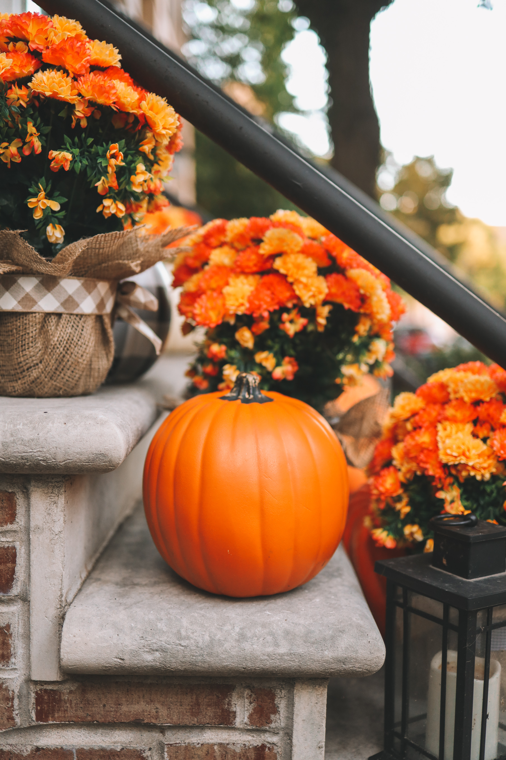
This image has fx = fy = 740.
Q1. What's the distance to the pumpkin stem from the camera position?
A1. About 893 mm

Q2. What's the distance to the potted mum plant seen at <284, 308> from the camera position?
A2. About 1108 mm

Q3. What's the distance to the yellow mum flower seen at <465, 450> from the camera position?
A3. About 906 mm

